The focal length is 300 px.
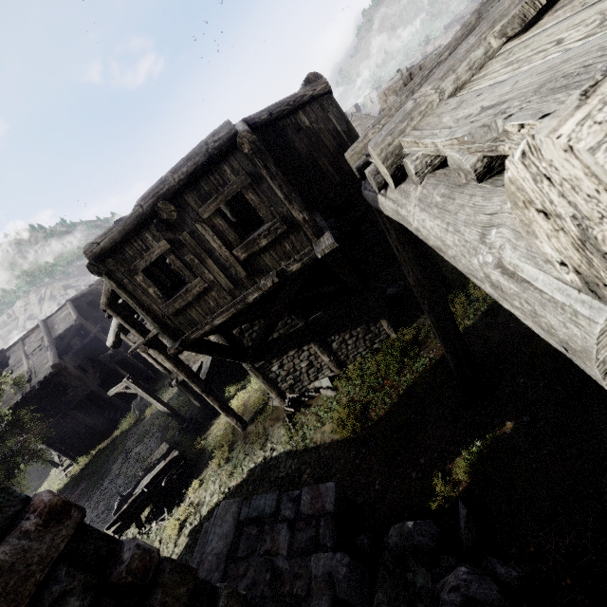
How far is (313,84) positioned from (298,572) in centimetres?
1068

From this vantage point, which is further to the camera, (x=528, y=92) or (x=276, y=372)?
(x=276, y=372)

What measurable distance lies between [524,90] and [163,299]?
299 inches

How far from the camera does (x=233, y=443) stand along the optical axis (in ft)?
40.2

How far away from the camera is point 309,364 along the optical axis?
1117 centimetres

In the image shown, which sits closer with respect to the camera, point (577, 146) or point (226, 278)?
point (577, 146)

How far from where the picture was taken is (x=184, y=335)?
793cm

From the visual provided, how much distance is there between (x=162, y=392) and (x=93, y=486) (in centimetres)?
721

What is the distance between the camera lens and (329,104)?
7.91m

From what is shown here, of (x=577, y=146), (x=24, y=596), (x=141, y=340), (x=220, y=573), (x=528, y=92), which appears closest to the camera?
(x=577, y=146)

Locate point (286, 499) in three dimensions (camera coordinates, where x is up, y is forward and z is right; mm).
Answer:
(-4351, 6742, -369)

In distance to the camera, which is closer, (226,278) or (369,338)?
(226,278)

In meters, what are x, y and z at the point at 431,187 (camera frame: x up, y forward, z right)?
(0.79, 2.05, 0.86)

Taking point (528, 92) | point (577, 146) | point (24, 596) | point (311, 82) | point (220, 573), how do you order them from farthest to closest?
point (311, 82), point (220, 573), point (24, 596), point (528, 92), point (577, 146)

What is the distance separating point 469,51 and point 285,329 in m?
8.90

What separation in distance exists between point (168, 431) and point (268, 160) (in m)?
16.9

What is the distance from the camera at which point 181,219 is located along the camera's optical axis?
6.71 m

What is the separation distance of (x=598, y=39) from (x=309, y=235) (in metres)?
6.04

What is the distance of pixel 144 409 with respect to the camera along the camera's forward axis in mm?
22672

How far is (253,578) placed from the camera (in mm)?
5887

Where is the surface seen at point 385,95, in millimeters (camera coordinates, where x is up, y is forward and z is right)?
(9882, 14406, 3894)

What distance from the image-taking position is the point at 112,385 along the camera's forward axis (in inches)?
1113

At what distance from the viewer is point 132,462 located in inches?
689
